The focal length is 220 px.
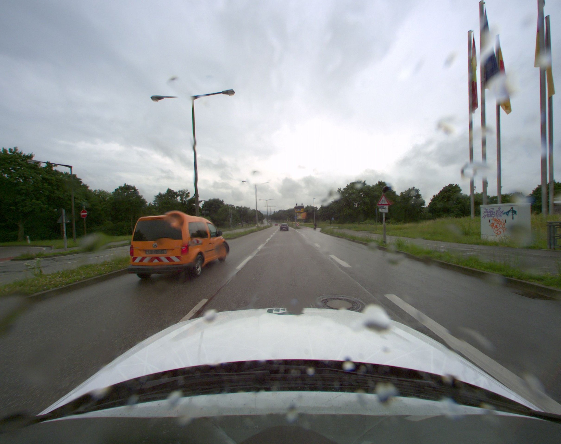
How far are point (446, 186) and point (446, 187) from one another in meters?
0.56

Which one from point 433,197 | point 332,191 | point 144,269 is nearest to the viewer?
point 144,269

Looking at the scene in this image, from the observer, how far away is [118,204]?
53282 mm

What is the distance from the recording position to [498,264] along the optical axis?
20.0 ft

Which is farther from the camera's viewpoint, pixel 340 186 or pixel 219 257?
pixel 340 186

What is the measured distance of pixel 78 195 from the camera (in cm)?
3929

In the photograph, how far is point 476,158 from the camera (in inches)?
891

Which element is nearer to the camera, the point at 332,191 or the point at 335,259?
the point at 335,259

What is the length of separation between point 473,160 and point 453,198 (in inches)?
2029

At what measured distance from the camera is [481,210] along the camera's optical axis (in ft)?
42.5

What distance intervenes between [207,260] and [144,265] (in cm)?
249

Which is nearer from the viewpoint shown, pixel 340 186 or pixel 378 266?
pixel 378 266

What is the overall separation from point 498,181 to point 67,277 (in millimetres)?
33973

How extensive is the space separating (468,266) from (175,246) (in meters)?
8.29

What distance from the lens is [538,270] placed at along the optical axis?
17.1ft

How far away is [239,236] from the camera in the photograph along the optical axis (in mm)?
24560

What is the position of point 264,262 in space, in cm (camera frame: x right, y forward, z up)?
(-59, 851, -153)

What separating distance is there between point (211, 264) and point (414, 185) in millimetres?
75584

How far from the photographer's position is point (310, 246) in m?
14.2

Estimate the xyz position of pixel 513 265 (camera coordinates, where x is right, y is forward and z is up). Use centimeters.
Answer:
(587, 561, -109)

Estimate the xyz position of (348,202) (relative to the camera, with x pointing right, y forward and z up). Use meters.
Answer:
(19.24, 63.85, 5.34)

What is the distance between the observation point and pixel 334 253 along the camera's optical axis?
1051cm

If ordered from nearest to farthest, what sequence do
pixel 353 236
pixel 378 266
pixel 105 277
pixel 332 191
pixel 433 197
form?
1. pixel 105 277
2. pixel 378 266
3. pixel 353 236
4. pixel 332 191
5. pixel 433 197
